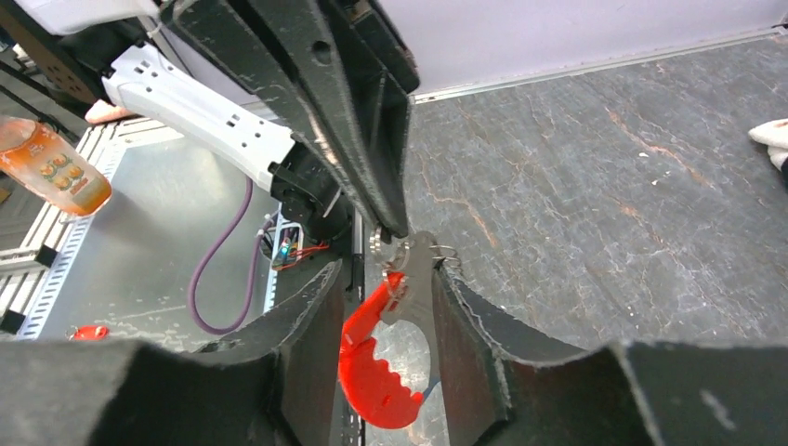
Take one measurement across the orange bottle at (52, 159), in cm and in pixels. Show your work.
Physical size ≈ 9.0 cm
Opposite edges: (30, 191), (66, 141)
Size in the image = √((66 − 30)² + (191 − 141)²) = 62 px
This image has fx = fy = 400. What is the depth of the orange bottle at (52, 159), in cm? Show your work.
Depth = focal length × physical size ÷ size in the image = 400 × 9.0 ÷ 62 = 58.1 cm
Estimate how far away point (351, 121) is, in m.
0.161
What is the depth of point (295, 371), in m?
0.072
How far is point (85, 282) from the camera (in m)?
0.590
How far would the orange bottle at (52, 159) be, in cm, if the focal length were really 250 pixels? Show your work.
Depth = focal length × physical size ÷ size in the image = 250 × 9.0 ÷ 62 = 36.3 cm
